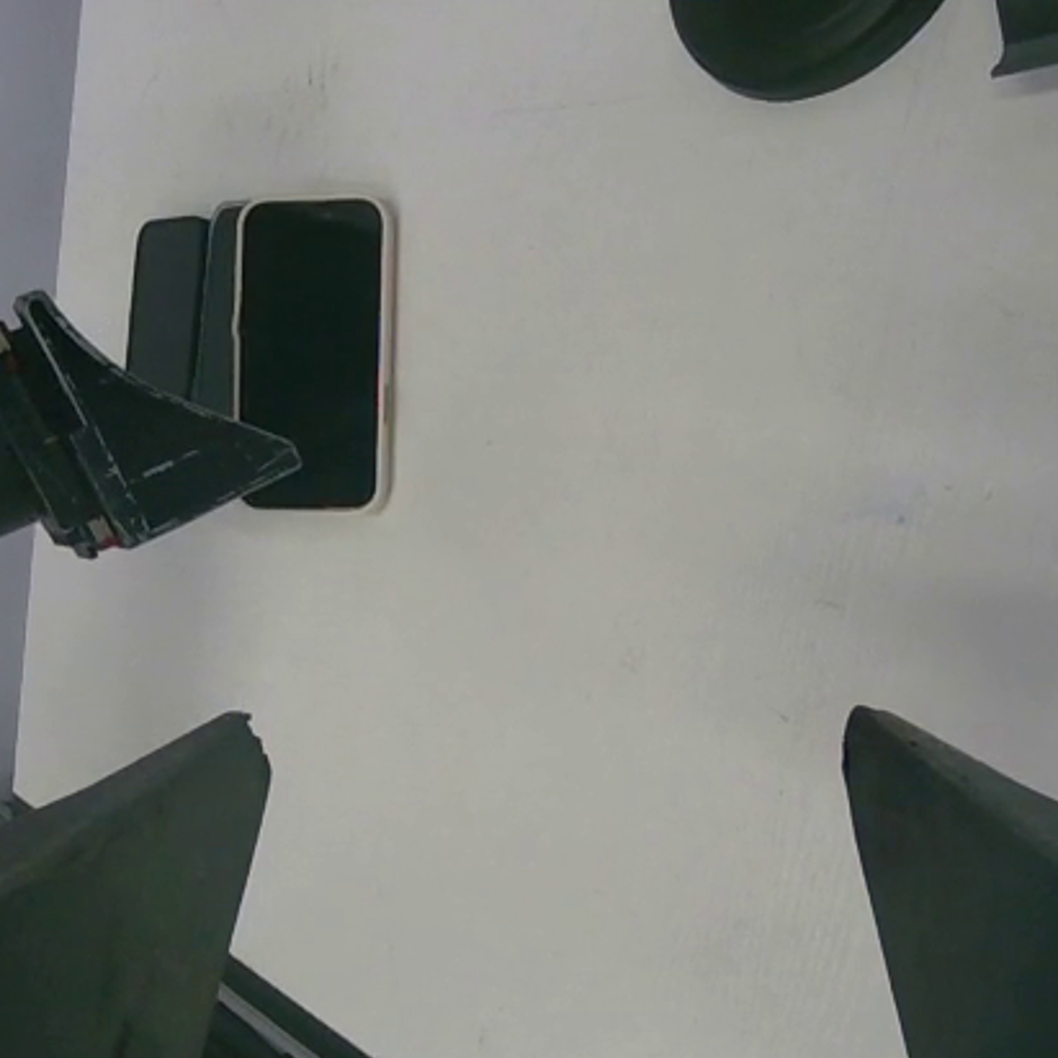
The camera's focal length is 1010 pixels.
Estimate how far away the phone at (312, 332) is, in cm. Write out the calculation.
True size ≈ 15.2 cm
Edges: (310, 507), (314, 198)
Size in the image = √((314 - 310)² + (507 - 198)²) = 309 px
Distance from the camera = focal length · true size / size in the image = 1010 · 15.2 / 309 = 49.7 cm
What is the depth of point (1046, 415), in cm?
29.9
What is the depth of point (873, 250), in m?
0.331
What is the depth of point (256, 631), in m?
0.545
